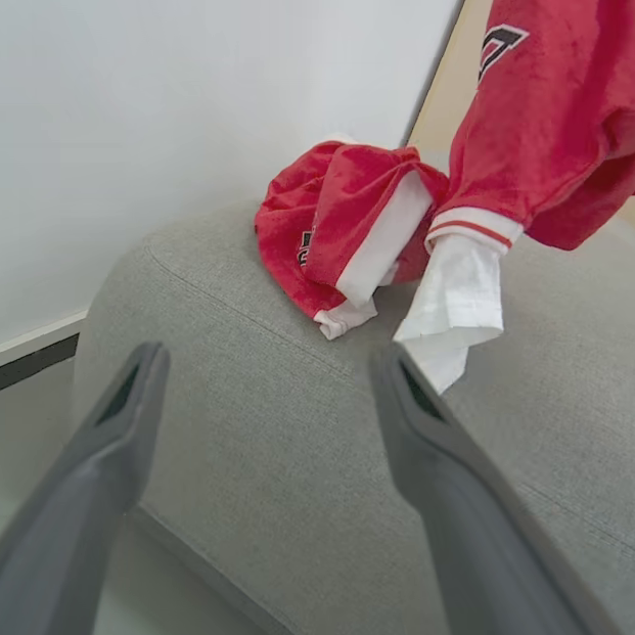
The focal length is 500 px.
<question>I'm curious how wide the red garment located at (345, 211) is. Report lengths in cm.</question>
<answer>13cm.</answer>
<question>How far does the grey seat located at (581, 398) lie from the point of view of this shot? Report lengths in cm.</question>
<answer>34cm.</answer>
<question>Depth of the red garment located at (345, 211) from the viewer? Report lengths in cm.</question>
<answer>34cm.</answer>
